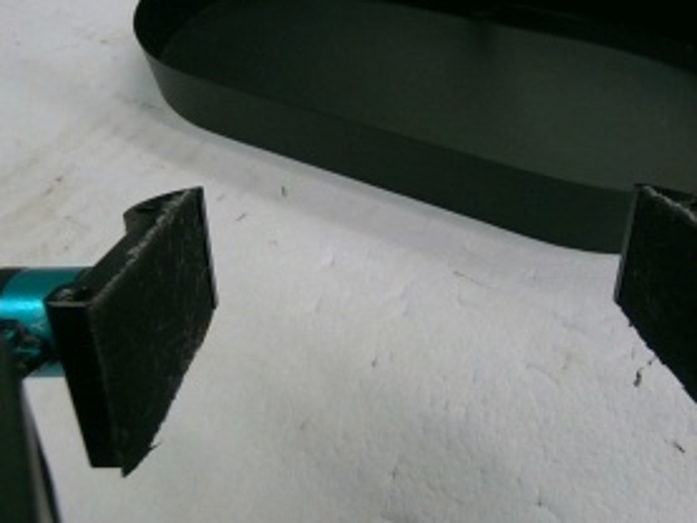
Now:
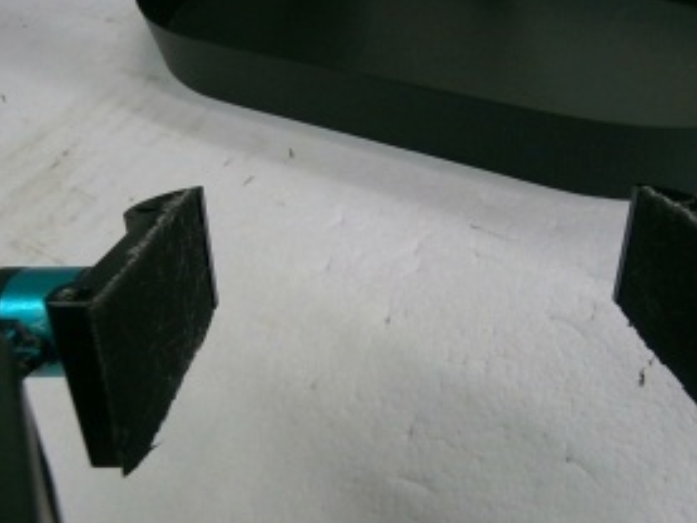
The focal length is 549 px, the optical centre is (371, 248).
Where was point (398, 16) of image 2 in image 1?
[389, 56]
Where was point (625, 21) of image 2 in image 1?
[603, 75]
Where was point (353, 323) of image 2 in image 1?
[341, 365]
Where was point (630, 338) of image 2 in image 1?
[599, 388]
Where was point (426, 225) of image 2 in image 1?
[412, 269]
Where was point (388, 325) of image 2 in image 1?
[375, 368]
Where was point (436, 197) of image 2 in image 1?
[422, 242]
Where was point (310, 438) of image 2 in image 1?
[299, 478]
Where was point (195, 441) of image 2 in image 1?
[187, 478]
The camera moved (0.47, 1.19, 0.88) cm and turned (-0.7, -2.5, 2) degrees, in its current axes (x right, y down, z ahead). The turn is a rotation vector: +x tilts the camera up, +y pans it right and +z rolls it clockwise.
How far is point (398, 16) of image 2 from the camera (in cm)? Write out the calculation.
In image 1: (389, 56)
Lens distortion: small
Without the rotation = (389, 56) rotated by (0.7, 2.5, -2) degrees = (406, 47)
Parallax in y = 47 - 16 = 31 px
Pixels from centre = 47 - 248 = -201 px
Depth = (focal length * move down - pixels from centre * move ahead) / parallax = (549 * 1.19 - (-201) * 0.88) / 31 = (653.31 - (-176.88)) / 31 = 830.19 / 31 = 26.8 cm
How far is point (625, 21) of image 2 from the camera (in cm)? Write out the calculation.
In image 1: (603, 75)
Lens distortion: small
Without the rotation = (603, 75) rotated by (0.7, 2.5, -2) degrees = (626, 56)
Parallax in y = 56 - 21 = 35 px
Pixels from centre = 56 - 248 = -192 px
Depth = (focal length * move down - pixels from centre * move ahead) / parallax = (549 * 1.19 - (-192) * 0.88) / 35 = (653.31 - (-168.96)) / 35 = 822.27 / 35 = 23.5 cm
